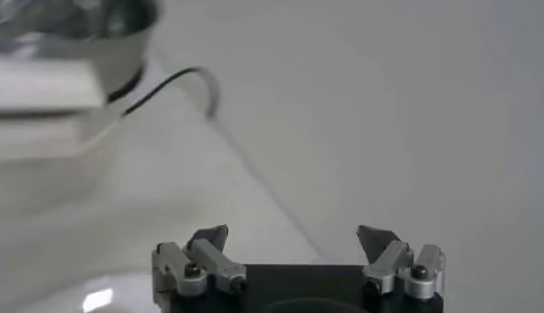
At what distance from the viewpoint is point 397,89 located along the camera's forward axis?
439mm

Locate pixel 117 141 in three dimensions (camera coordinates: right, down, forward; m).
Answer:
(-0.199, -0.019, 0.443)

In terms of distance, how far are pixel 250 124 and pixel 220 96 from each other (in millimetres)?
73

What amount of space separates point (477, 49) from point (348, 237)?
30.8 centimetres

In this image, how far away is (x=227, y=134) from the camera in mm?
554

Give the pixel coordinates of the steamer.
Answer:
(40, 35)

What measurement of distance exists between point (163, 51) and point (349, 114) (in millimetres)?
338

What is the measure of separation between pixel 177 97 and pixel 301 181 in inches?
9.57

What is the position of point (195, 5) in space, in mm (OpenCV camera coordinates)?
(-129, -253, 572)

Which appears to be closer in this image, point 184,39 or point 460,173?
point 460,173

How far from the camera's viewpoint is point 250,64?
581 millimetres

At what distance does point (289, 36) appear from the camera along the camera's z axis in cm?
56.7

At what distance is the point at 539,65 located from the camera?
0.333 metres

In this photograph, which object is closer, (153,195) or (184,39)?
(153,195)

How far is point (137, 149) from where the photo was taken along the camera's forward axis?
0.452 meters

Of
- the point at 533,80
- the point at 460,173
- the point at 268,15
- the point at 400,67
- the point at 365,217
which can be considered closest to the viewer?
the point at 533,80

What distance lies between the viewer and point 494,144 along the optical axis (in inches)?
14.17

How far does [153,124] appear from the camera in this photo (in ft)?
1.618
